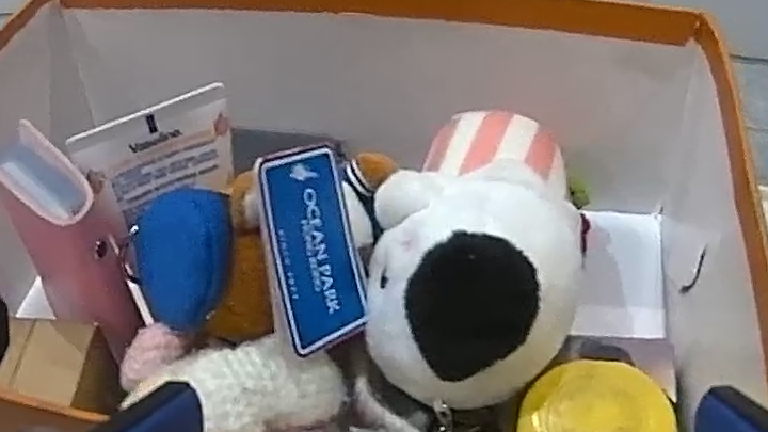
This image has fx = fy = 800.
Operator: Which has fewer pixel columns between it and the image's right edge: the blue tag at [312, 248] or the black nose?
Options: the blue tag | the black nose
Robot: the black nose
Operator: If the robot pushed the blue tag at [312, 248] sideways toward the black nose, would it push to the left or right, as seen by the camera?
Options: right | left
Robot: right
